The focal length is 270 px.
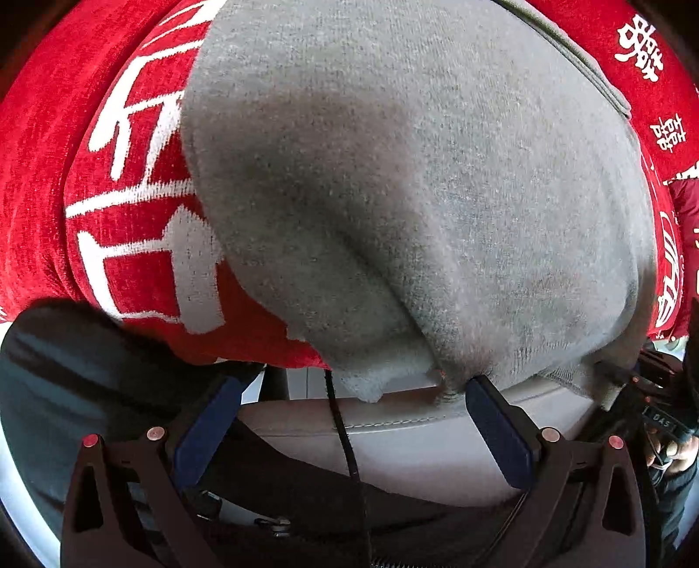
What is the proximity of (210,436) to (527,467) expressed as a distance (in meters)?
0.11

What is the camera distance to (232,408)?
9.9 centimetres

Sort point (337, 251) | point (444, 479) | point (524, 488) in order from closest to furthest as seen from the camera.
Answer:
point (524, 488), point (337, 251), point (444, 479)

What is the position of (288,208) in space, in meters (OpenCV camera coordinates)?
(-0.021, -0.030, 0.086)

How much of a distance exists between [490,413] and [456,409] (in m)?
0.04

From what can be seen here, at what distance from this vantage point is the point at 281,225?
8.8cm

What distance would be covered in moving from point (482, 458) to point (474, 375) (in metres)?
0.07

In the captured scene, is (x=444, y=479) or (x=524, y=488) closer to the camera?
(x=524, y=488)

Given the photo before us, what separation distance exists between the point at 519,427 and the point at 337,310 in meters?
0.08

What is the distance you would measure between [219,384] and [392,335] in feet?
0.24

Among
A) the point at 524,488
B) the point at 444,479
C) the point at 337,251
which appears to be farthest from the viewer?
the point at 444,479

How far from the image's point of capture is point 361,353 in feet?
0.36

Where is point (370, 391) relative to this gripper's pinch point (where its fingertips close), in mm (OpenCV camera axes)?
(10, 9, -14)

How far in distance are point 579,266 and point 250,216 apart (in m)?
0.15

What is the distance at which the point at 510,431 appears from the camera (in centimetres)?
6.9

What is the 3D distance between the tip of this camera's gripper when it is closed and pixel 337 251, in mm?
63

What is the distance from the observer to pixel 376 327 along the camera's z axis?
0.347ft

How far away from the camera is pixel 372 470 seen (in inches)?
4.95

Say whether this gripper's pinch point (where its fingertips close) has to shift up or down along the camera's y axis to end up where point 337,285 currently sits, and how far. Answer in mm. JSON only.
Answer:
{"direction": "up", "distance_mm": 39}

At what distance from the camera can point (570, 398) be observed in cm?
13.0

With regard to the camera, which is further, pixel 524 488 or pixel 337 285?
pixel 337 285

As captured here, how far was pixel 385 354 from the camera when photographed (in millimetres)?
110

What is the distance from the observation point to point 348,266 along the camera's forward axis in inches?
3.80

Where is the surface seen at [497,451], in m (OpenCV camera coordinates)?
(0.055, 0.057, 0.077)

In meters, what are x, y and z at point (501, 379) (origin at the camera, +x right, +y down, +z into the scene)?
(0.076, 0.041, 0.114)
